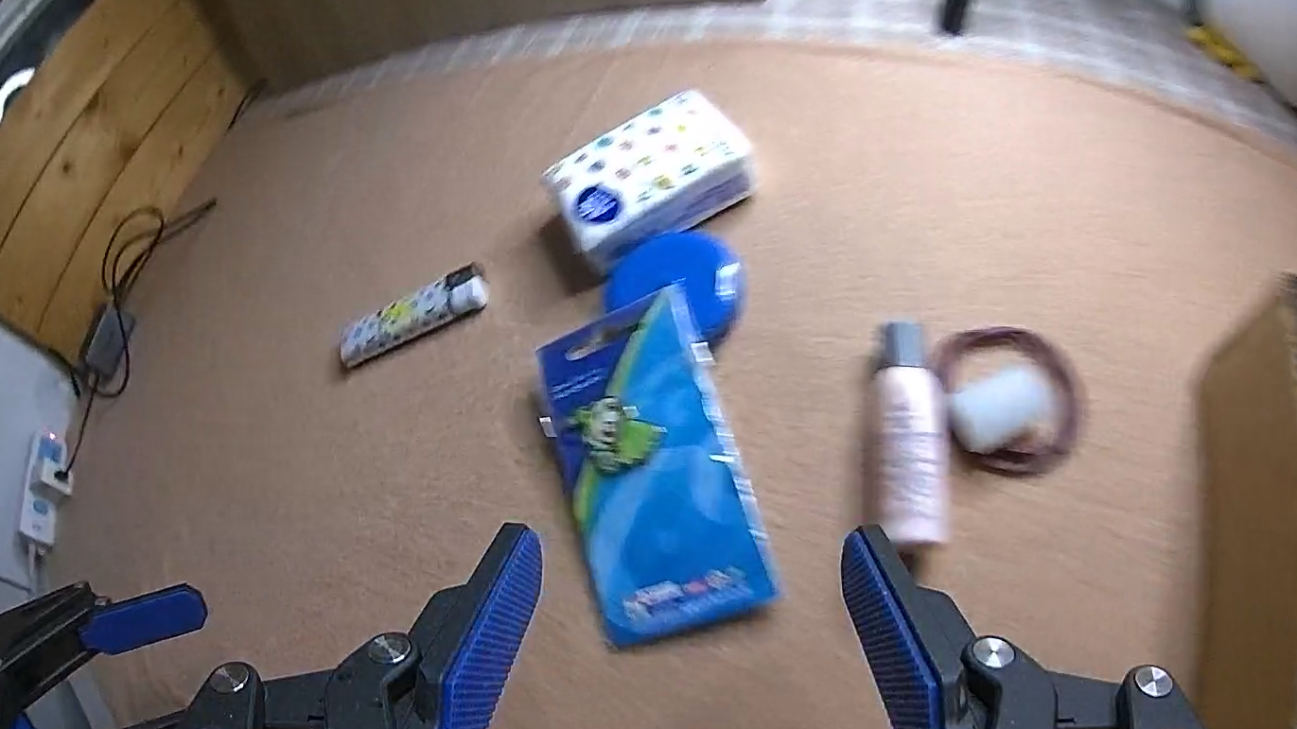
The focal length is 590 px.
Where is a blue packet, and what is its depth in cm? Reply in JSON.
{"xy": [662, 502], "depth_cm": 17.3}
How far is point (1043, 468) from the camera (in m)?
0.158
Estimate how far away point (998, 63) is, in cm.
23.3
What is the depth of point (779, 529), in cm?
17.3
